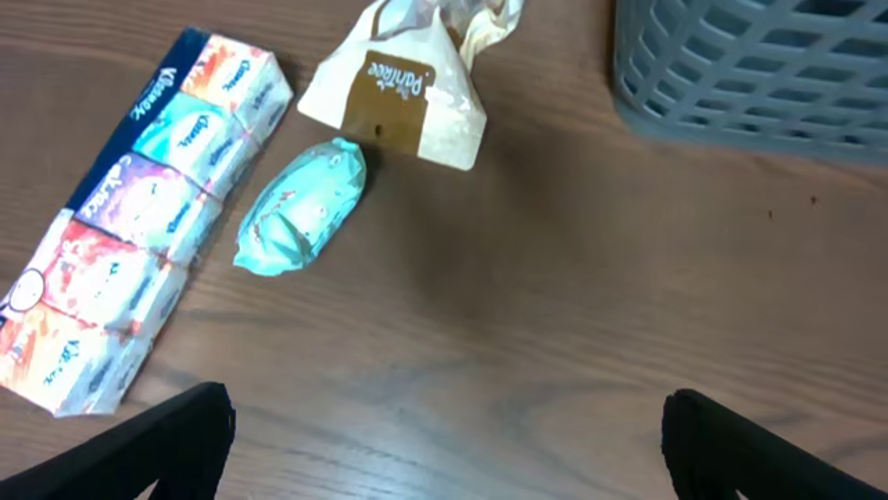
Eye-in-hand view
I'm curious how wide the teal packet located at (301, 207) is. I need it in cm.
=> Approximately 5.6 cm.
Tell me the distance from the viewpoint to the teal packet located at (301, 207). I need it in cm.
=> Approximately 30.4 cm.
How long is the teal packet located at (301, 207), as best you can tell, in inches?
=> Approximately 4.5 in.
